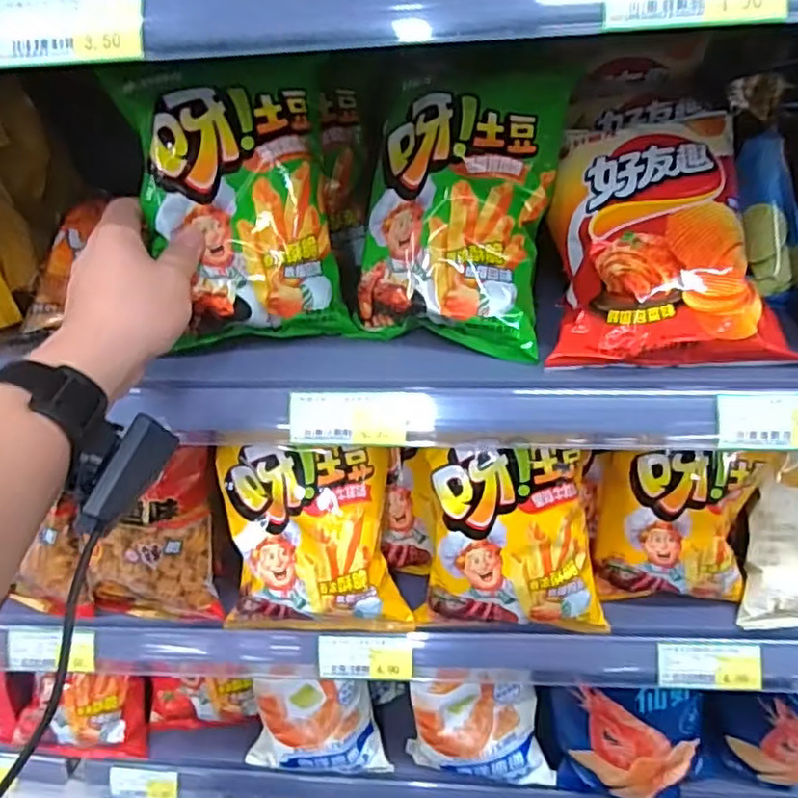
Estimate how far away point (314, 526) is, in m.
0.543
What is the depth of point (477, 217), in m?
0.474
